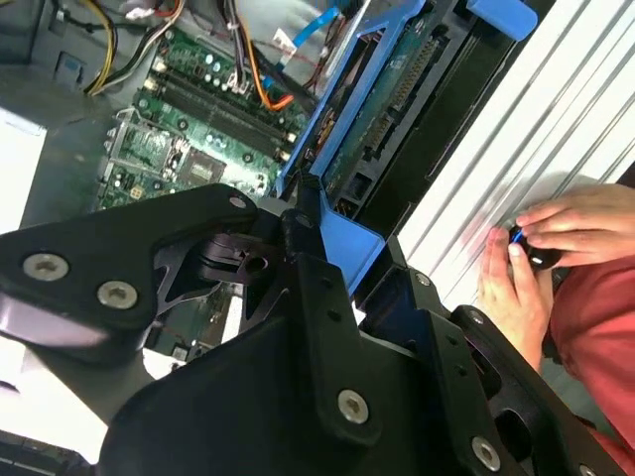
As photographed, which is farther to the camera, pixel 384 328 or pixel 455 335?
pixel 384 328

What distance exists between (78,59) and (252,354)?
0.437 metres

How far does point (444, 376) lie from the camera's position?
8.0 cm

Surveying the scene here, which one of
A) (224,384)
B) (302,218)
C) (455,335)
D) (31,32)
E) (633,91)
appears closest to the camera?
(224,384)

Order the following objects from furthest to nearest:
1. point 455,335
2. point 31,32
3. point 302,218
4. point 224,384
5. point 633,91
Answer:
point 633,91 → point 31,32 → point 302,218 → point 455,335 → point 224,384

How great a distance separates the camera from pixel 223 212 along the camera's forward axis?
100mm

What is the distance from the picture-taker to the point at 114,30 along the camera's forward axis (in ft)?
1.146

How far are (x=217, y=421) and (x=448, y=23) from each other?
0.118m

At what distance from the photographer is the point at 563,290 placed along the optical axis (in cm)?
77.5

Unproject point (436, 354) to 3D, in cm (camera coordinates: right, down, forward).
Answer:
(2.6, 2.6, 8.6)

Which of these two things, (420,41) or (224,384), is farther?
(420,41)

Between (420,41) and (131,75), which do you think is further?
(131,75)

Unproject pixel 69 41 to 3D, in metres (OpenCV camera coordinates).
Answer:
(-0.241, -0.191, 0.381)

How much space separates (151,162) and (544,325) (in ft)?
1.681

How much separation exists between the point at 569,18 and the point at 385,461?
50.2cm

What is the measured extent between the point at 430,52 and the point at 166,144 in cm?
35.6

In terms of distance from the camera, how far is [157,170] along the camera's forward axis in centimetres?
42.3

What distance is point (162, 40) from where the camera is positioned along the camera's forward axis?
14.67 inches

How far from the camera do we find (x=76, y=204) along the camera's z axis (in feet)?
1.309

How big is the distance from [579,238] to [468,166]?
0.143m

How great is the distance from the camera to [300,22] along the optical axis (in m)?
0.394

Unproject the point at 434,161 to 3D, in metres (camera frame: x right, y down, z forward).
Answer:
(0.038, -0.024, 0.125)

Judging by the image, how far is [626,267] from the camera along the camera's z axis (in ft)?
2.204
